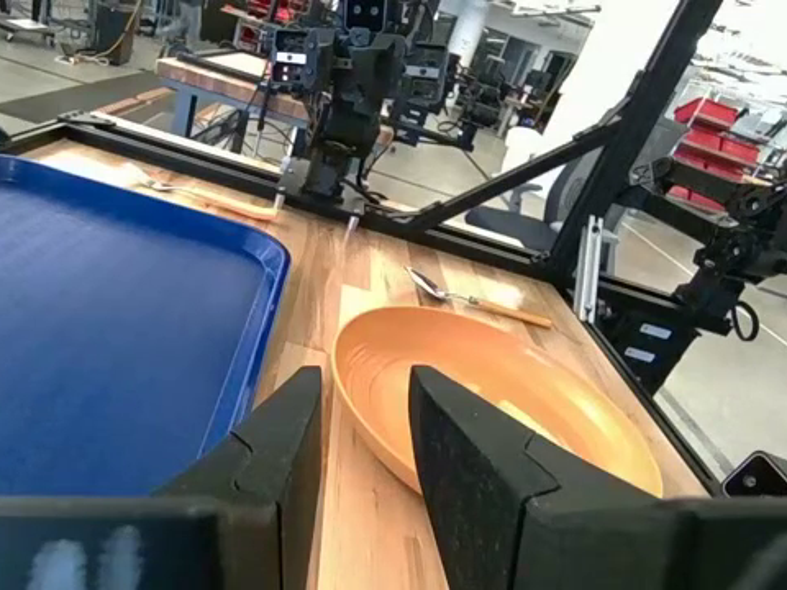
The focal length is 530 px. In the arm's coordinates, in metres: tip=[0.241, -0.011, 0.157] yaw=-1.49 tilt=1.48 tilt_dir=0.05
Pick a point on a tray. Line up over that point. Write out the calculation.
Tray: pixel (36, 308)
Going straight down, the gripper lands: below the picture
Offset right in the picture: about -0.185 m
Offset up in the picture: about 0.258 m
Picture right, in the arm's axes = (cos(yaw), sin(yaw)) = (cos(-1.49), sin(-1.49)) = (0.081, -0.997)
Picture up, in the arm's axes = (-sin(yaw), cos(yaw)) = (0.997, 0.081)
Move = offset right * picture right + offset up * picture up = -0.185 * (0.081, -0.997) + 0.258 * (0.997, 0.081) = (0.242, 0.205) m
Target = tip + move = (0.241, -0.011) + (0.242, 0.205) = (0.483, 0.194) m
Distance to move = sqrt(0.242^2 + 0.205^2) = 0.317 m
Lined up already (within 0.02 m)? 0.317 >= 0.02, so no
